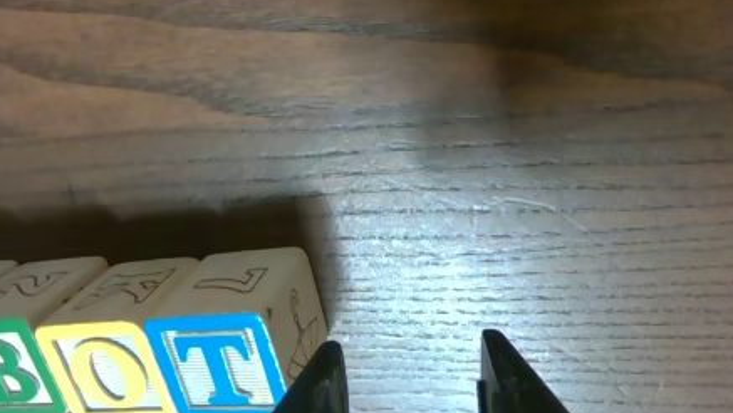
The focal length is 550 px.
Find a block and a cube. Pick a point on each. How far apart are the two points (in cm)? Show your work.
Block: pixel (237, 333), depth ≈ 11.8 cm
Cube: pixel (91, 336), depth ≈ 12.5 cm
Difference in the image plane ≈ 3.6 cm
Depth difference = 12.5 − 11.8 = 0.7 cm
Distance = √(difference in the image plane² + depth difference²) = √(3.6² + 0.7²) = 3.7 cm
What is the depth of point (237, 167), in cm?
13.8
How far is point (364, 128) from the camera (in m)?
0.129
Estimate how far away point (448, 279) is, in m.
0.139
